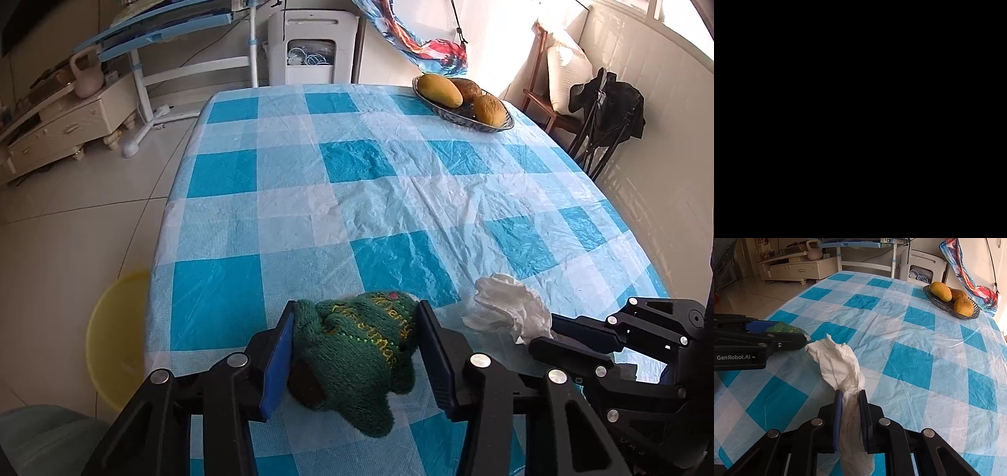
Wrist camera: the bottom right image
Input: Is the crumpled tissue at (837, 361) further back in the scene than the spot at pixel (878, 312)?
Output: No.
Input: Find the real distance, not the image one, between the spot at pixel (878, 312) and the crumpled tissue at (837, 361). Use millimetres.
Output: About 141 mm.
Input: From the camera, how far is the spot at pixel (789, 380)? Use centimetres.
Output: The depth is 14.1 cm.
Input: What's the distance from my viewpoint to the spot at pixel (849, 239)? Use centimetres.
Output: About 84.7 cm from the camera.
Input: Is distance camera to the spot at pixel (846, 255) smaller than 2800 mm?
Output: Yes.
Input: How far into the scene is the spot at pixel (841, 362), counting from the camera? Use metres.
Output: It's 0.128 m away.
